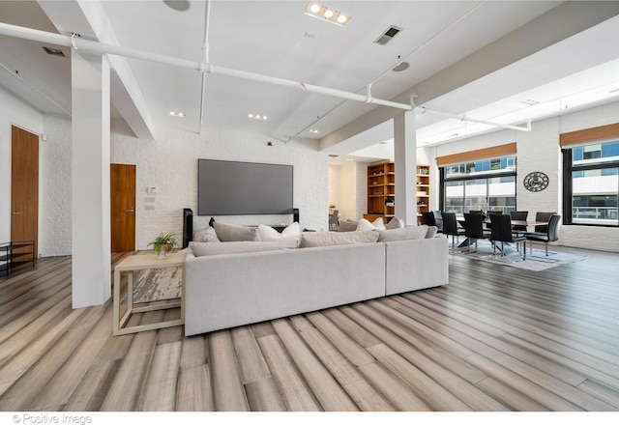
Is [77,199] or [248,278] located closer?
[248,278]

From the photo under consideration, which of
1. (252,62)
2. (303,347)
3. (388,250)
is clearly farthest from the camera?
(252,62)

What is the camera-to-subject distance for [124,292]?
124 inches

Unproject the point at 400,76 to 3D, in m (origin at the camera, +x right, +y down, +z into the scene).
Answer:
(1.51, -2.25, 4.24)

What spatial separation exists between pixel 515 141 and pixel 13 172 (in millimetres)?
11551

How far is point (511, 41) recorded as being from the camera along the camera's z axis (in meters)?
3.19

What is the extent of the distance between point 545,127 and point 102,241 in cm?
963

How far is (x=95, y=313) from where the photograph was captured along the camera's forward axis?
257cm

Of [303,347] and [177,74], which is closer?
[303,347]

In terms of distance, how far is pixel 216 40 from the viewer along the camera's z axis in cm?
327

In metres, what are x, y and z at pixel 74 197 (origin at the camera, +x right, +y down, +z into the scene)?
(-2.47, -0.16, 2.70)

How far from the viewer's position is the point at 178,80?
430cm

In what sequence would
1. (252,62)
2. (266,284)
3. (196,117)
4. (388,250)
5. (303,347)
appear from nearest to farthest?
(303,347), (266,284), (388,250), (252,62), (196,117)

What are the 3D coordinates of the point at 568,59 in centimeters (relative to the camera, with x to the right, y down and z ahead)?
(314, -186, 311)

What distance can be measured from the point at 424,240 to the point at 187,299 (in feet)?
8.98

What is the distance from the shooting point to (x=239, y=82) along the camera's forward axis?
4.38 metres

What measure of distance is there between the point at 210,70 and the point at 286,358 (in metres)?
3.03

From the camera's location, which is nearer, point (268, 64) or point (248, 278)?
point (248, 278)

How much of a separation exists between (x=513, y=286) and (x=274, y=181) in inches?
229

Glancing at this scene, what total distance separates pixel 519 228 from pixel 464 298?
4.17m

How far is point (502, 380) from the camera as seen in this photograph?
1.59m

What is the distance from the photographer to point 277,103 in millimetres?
5285

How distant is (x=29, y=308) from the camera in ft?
8.71
